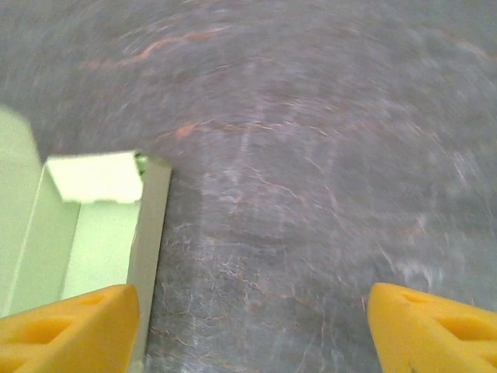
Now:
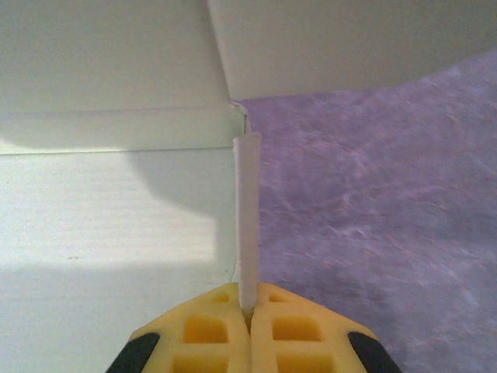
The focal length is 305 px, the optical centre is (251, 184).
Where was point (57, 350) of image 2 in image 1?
out of view
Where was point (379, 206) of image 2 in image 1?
[470, 250]
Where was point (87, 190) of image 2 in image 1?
out of view
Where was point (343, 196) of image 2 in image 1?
[418, 217]
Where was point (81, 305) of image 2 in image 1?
out of view
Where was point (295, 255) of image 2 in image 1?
[323, 273]
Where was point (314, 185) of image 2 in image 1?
[380, 185]
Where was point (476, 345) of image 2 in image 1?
out of view
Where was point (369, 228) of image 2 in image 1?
[442, 275]
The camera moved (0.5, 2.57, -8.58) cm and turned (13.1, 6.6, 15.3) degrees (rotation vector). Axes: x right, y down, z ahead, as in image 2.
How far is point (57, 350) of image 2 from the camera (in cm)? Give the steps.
Match in image 1: out of view, so can't triangulate
Estimated depth ≈ 11.6 cm
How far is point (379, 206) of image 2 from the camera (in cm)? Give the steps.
Match in image 1: (470, 250)
Lens distortion: small
Corrected for the turn = (470, 250) rotated by (-13.1, -6.6, -15.3) degrees = (449, 262)
Shift in x = 449 - 379 = 70 px
Pixels from centre = 449 - 251 = 198 px
Depth = (focal length × move right - pixels from centre × move ahead) / shift = (305 × 0.5 - 198 × (-8.58)) / 70 = (152.5 - (-1698.84)) / 70 = 1851.34 / 70 = 26.4 cm
